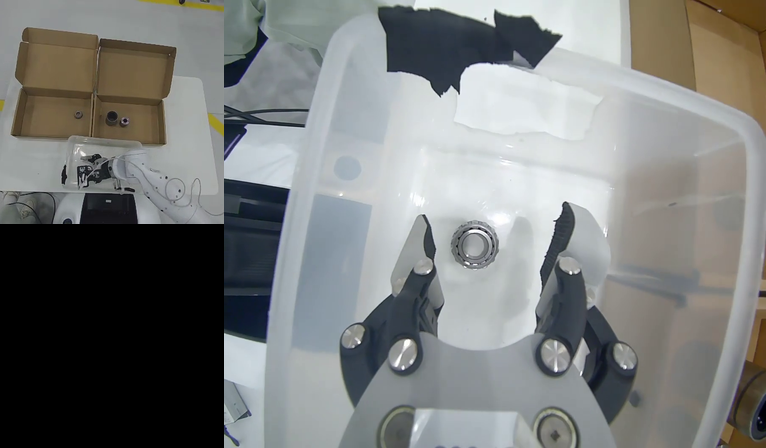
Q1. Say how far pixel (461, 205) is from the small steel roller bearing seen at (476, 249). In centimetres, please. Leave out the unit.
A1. 3.8

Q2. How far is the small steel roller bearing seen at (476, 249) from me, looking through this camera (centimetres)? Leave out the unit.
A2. 16.0

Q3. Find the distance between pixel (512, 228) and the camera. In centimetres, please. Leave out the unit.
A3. 16.8

